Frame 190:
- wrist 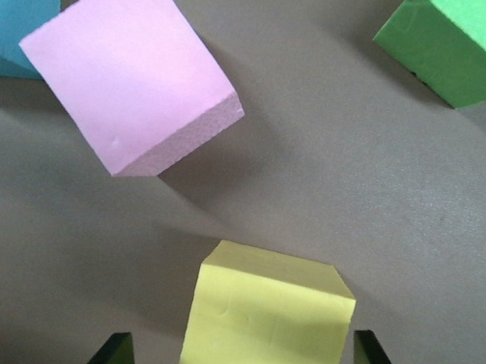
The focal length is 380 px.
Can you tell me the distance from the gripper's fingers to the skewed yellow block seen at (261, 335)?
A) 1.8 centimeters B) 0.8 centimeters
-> A
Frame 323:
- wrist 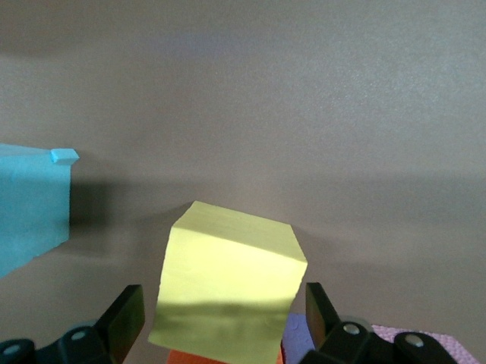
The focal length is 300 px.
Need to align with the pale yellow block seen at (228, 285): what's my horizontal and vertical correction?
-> 0.3 centimeters to the right; 1.8 centimeters up
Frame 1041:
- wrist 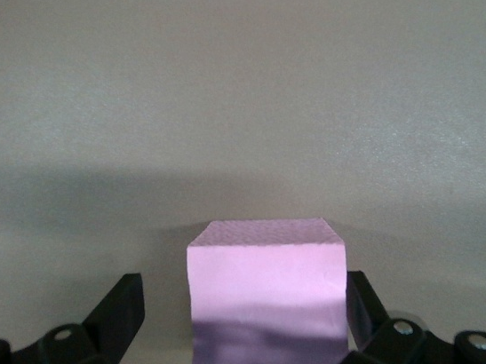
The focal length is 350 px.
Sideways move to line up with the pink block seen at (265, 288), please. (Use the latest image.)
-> 1.0 centimeters to the right
